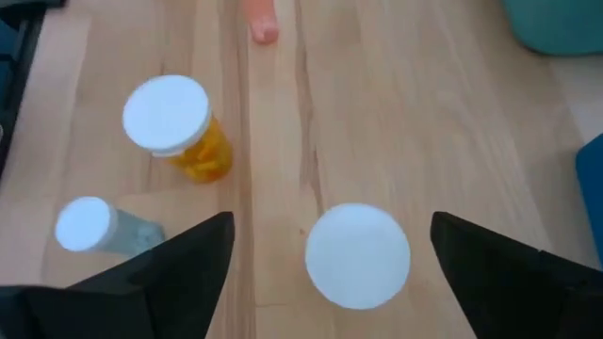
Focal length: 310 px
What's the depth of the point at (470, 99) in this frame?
around 22.5 centimetres

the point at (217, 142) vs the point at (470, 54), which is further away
the point at (470, 54)

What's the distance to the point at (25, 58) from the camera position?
around 25.7 centimetres

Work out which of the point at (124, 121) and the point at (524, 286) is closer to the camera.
the point at (524, 286)

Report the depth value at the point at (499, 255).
around 7.4 centimetres

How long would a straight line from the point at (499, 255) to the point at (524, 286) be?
around 0.8 centimetres

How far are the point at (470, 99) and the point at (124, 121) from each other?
around 22.9 centimetres

